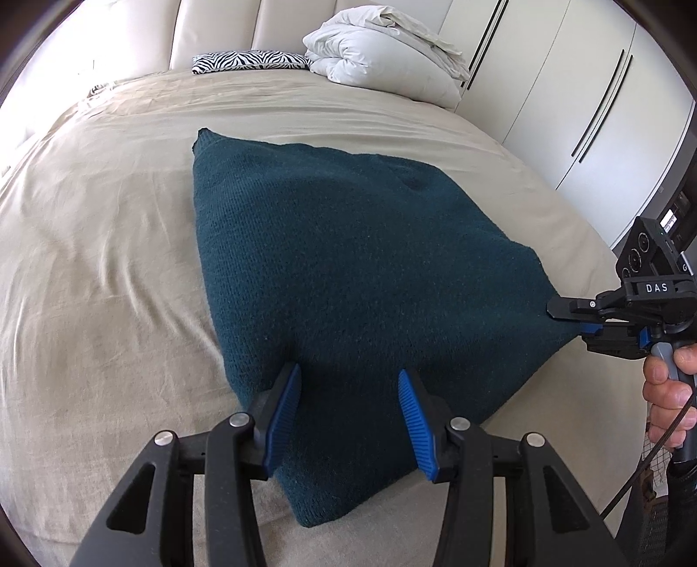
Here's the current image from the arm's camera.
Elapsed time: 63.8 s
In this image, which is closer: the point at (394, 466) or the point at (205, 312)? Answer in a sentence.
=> Of the point at (394, 466) and the point at (205, 312), the shallower in depth is the point at (394, 466).
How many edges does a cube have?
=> A cube has 12 edges.
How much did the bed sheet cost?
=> Can't tell from the photo.
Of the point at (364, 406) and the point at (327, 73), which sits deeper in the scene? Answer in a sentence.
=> Between the point at (364, 406) and the point at (327, 73), the more distant from the lens is the point at (327, 73).
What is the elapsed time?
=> 63.8 s
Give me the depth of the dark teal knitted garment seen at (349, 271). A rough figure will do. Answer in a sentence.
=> The range from the camera to the dark teal knitted garment seen at (349, 271) is 5 in.
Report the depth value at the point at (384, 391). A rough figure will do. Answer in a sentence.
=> The distance from the camera to the point at (384, 391) is 5 in.
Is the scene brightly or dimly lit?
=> It is brightly lit.
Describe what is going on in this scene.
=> A dark piece of fabric is spread out on a bed with a beige sheet, and a hand-held gripper at the right is holding one edge of it. Another gripper's black and blue fingers reach in from the bottom of the view. White bedding, a patterned black-and-white item and pale cabinets are in the background.
